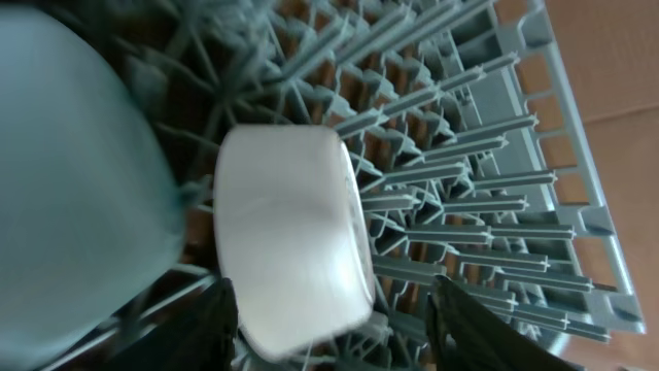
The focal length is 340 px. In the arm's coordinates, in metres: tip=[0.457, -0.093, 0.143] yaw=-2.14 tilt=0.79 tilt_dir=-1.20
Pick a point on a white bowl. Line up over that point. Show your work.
White bowl: pixel (293, 237)
Going straight down, the gripper lands at: (272, 289)
Gap right in the image ≈ 0.005 m
Gap up in the image ≈ 0.020 m
Image right, in the arm's axes = (cos(yaw), sin(yaw)) = (cos(-2.14), sin(-2.14)) = (-0.539, -0.842)
Image up, in the arm's axes = (-sin(yaw), cos(yaw)) = (0.842, -0.539)
Move = gap right × image right + gap up × image up = 0.005 × (-0.539, -0.842) + 0.020 × (0.842, -0.539) = (0.014, -0.015) m
New position = tip + move = (0.457, -0.093) + (0.014, -0.015) = (0.471, -0.108) m
Length of the move = √(0.014² + (-0.015)²) = 0.021 m
Lined up already (within 0.02 m)? 0.021 ≥ 0.02, so no
